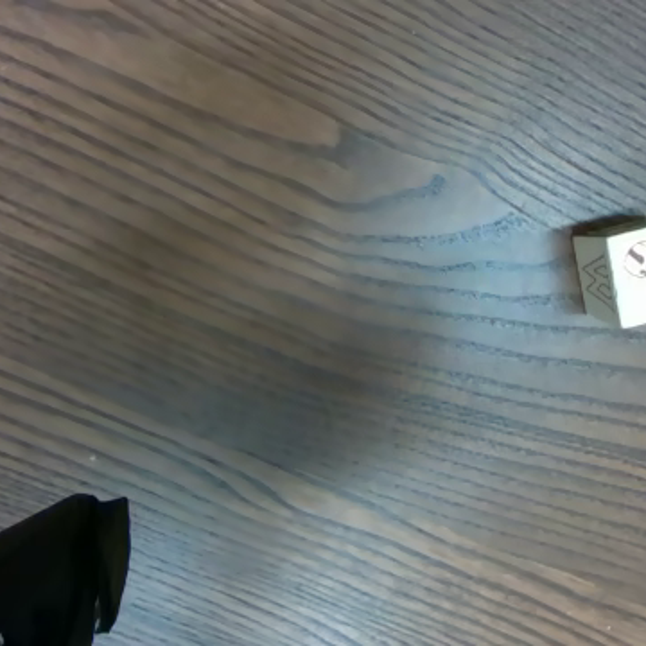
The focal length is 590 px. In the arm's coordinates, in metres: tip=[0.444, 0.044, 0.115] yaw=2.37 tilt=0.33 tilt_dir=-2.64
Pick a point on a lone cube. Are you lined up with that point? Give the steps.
Lone cube: at (639, 271)
Going straight down, the gripper lands at: (358, 370)
Error right in the picture ≈ 0.089 m
Error up in the picture ≈ 0.038 m
Picture right, in the arm's axes = (cos(yaw), sin(yaw)) = (cos(2.37), sin(2.37)) = (-0.717, 0.697)
Picture up, in the arm's axes = (-sin(yaw), cos(yaw)) = (-0.697, -0.717)
Move = error right * picture right + error up * picture up = 0.089 * (-0.717, 0.697) + 0.038 * (-0.697, -0.717) = (-0.090, 0.035) m
Goal = tip + move = (0.444, 0.044) + (-0.090, 0.035) = (0.354, 0.079) m
Length of the move = sqrt((-0.090)^2 + 0.035^2) = 0.097 m
Lined up (within 0.02 m)? 0.097 >= 0.02, so no
